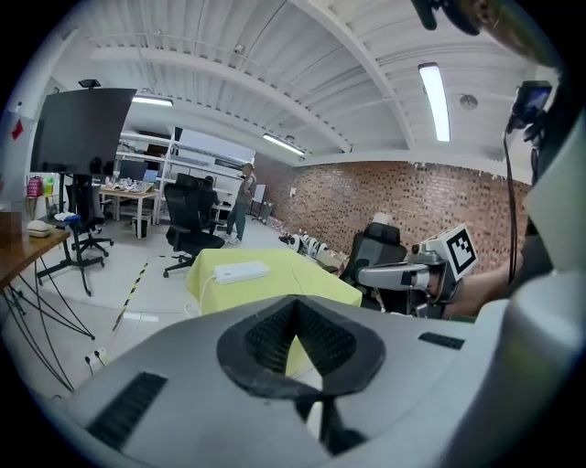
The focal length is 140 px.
| farther of the power strip located at x=240, y=271 and the spot at pixel x=220, y=123 | the spot at pixel x=220, y=123 |
| direct distance the spot at pixel x=220, y=123–the power strip located at x=240, y=271 | 4.0 metres |
| more distant of the spot at pixel x=309, y=222 / the spot at pixel x=271, y=269 | the spot at pixel x=309, y=222 |
| farther object (the spot at pixel x=365, y=186 | the spot at pixel x=261, y=265) | the spot at pixel x=365, y=186 |
| the spot at pixel x=261, y=265 to the spot at pixel x=231, y=197 dist | 4.3 metres |
| front-most of the spot at pixel x=231, y=197, the spot at pixel x=392, y=210 | the spot at pixel x=392, y=210 |
| Distance (the spot at pixel x=271, y=269, the spot at pixel x=365, y=186) | 2.8 metres |
